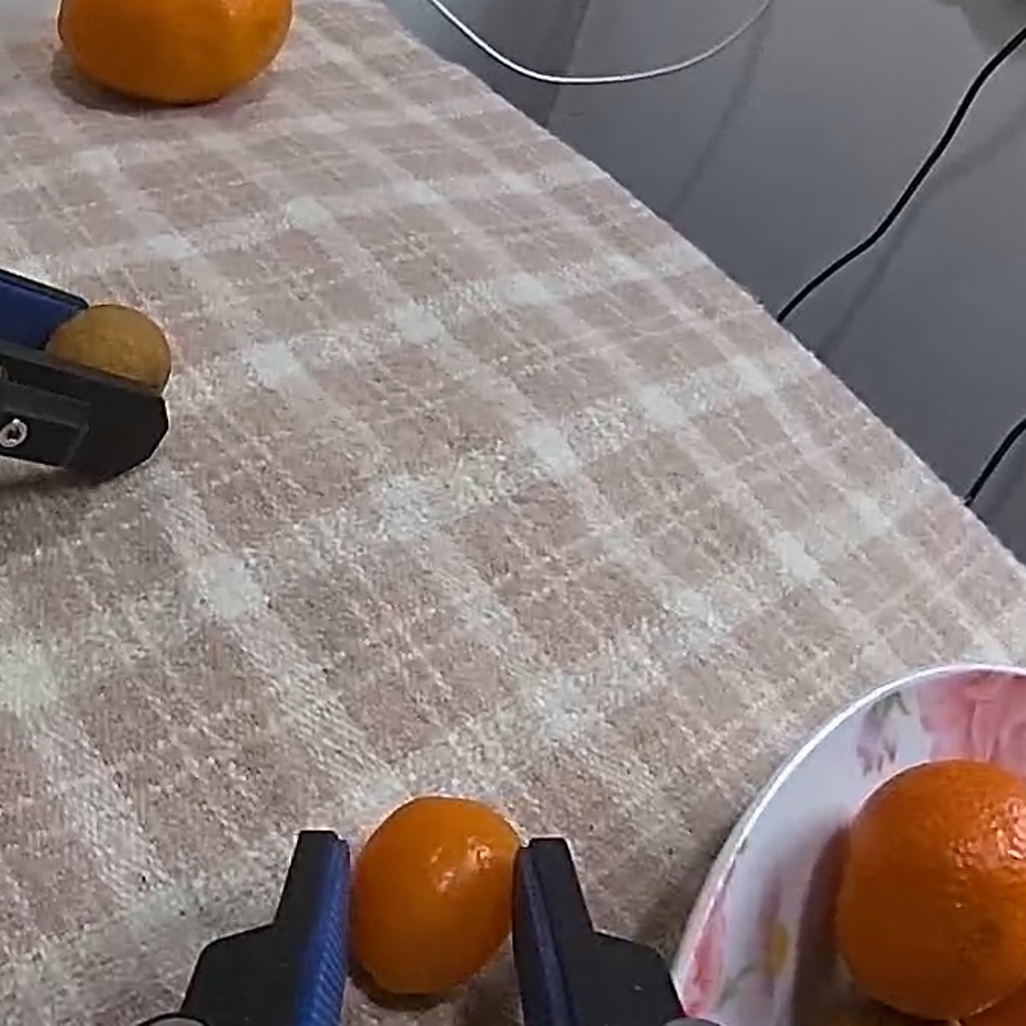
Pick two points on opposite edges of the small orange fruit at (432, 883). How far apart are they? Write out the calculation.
Actual size ≈ 2.7 cm
Endpoints: (422, 996), (441, 797)
Size in pixels = √((441 - 422)² + (996 - 797)²) = 200 px
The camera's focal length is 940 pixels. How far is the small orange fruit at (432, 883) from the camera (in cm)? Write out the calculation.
Depth = focal length × actual size / size in pixels = 940 × 2.7 / 200 = 12.7 cm
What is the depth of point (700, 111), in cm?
41.5
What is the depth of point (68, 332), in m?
0.159
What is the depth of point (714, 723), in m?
0.166
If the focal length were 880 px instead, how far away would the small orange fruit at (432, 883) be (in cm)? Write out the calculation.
Depth = focal length × actual size / size in pixels = 880 × 2.7 / 200 = 11.9 cm
